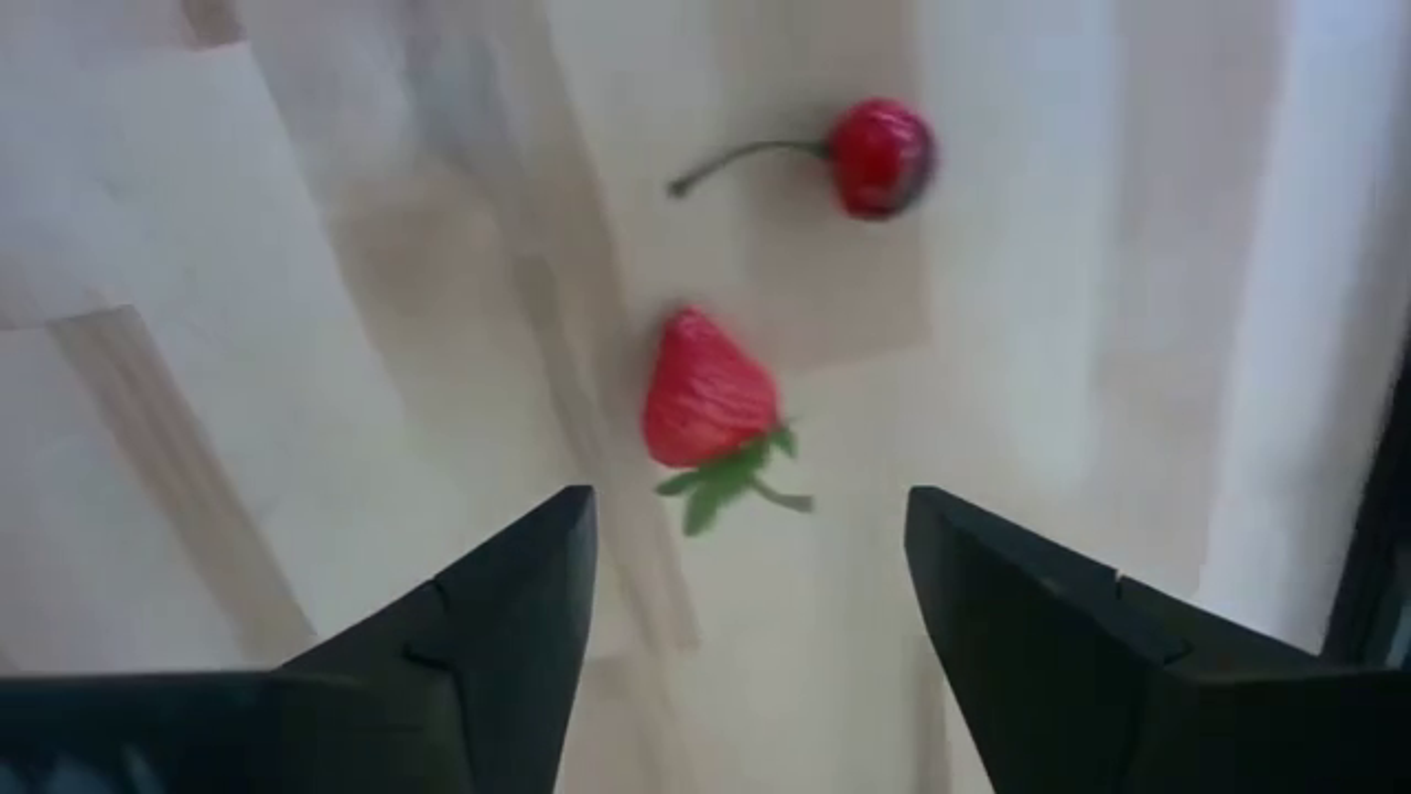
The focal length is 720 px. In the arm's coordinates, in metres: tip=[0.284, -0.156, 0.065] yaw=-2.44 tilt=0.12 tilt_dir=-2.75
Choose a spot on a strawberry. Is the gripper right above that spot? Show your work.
Strawberry: at (711, 391)
Spot straight below the gripper: (715, 363)
Error right in the picture ≈ -0.001 m
Error up in the picture ≈ -0.007 m
Picture right, in the arm's axes = (cos(yaw), sin(yaw)) = (cos(-2.44), sin(-2.44)) = (-0.764, -0.645)
Picture up, in the arm's axes = (-sin(yaw), cos(yaw)) = (0.645, -0.764)
Move = error right × picture right + error up × picture up = -0.001 × (-0.764, -0.645) + (-0.007) × (0.645, -0.764) = (-0.004, 0.006) m
Goal = tip + move = (0.284, -0.156) + (-0.004, 0.006) = (0.280, -0.150) m
Distance to move = √((-0.004)² + 0.006²) = 0.007 m
Lined up (within 0.02 m)? 0.007 < 0.02, so yes
